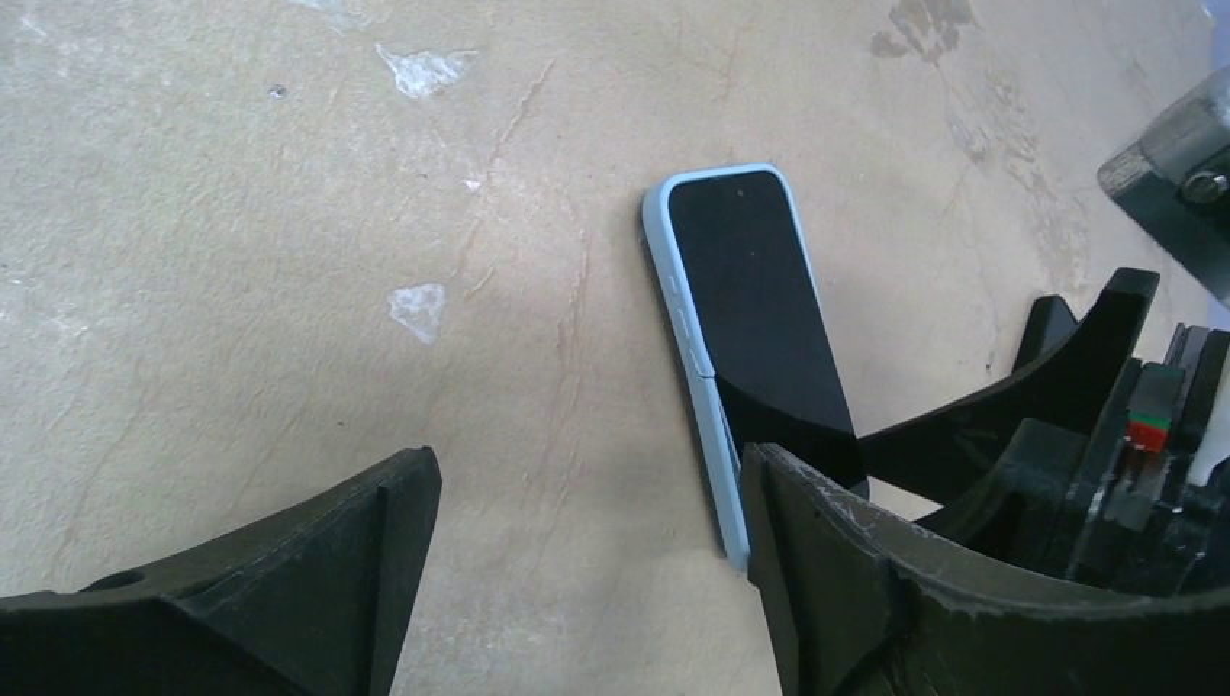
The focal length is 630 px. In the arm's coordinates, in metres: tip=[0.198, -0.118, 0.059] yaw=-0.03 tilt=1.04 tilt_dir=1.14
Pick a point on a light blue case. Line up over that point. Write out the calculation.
Light blue case: pixel (720, 453)
Going straight down, the gripper lands at: (502, 447)
Offset right in the picture ≈ 0.074 m
Offset up in the picture ≈ -0.004 m
Picture right, in the arm's axes = (cos(yaw), sin(yaw)) = (cos(-0.03), sin(-0.03)) = (1.000, -0.030)
Picture up, in the arm's axes = (-sin(yaw), cos(yaw)) = (0.030, 1.000)
Move = offset right × picture right + offset up × picture up = 0.074 × (1.000, -0.030) + (-0.004) × (0.030, 1.000) = (0.074, -0.006) m
Goal = tip + move = (0.198, -0.118) + (0.074, -0.006) = (0.272, -0.124) m
Length of the move = √(0.074² + (-0.006)²) = 0.074 m
Already lined up (within 0.02 m)? 0.074 ≥ 0.02, so no
